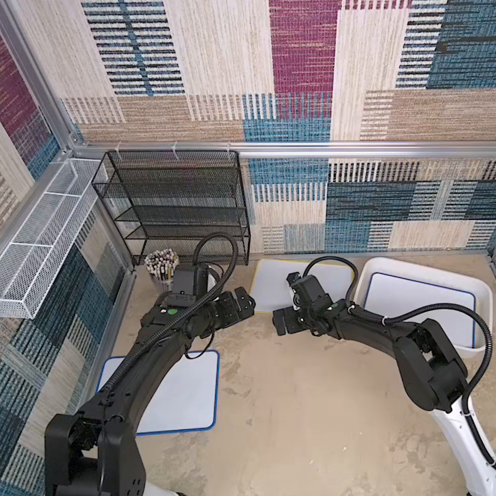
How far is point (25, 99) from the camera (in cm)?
81.7
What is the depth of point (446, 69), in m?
0.840
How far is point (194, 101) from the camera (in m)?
0.881
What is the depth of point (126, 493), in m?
0.444
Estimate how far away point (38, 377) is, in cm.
83.6
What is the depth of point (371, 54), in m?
0.807
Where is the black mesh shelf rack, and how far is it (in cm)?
(189, 203), 110.8 cm
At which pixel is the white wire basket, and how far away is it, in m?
(17, 285), 0.714 m
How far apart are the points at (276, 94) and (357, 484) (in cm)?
87.5
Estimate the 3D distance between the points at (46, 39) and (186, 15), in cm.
29.9
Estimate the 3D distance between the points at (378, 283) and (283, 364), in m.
0.373
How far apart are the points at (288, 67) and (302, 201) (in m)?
0.372
